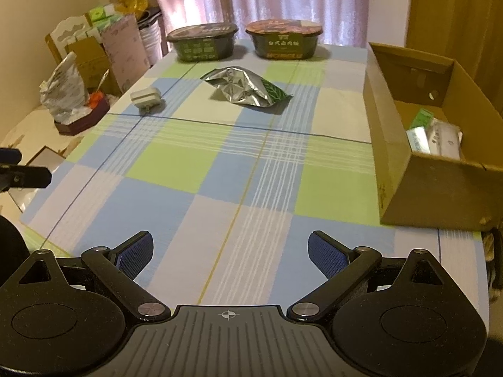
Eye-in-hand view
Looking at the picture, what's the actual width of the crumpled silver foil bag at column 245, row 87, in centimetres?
~7.6 centimetres
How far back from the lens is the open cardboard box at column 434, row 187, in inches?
~9.2 inches
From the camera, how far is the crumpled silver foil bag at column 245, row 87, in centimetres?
~51.5 centimetres
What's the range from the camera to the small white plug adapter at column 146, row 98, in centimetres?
~54.2 centimetres
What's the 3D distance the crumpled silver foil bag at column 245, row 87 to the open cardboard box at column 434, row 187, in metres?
~0.394 metres
